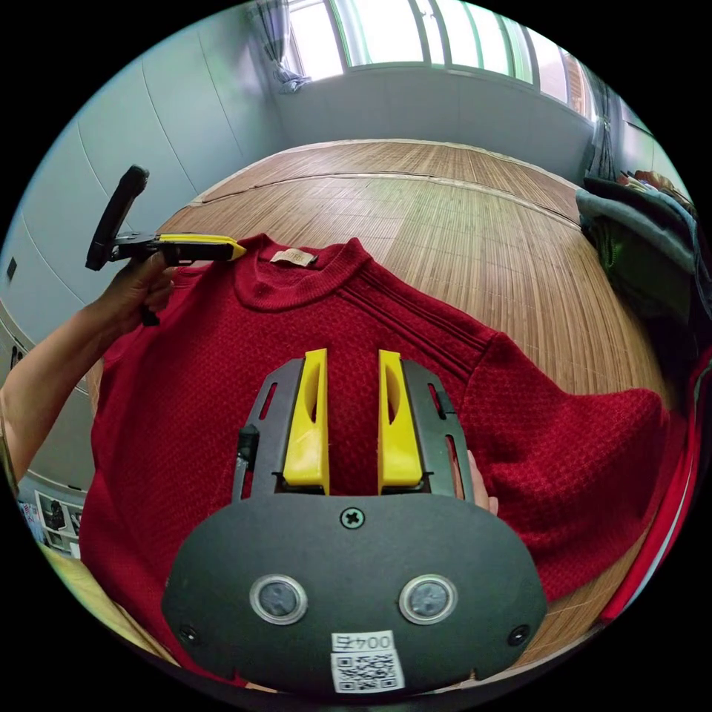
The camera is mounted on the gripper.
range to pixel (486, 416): 12.5 cm
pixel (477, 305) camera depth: 17.2 cm
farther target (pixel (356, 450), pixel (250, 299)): pixel (250, 299)
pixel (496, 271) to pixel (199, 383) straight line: 33.9 cm
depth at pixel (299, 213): 29.3 cm
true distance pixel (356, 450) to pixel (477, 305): 16.4 cm
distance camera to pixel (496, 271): 18.6 cm
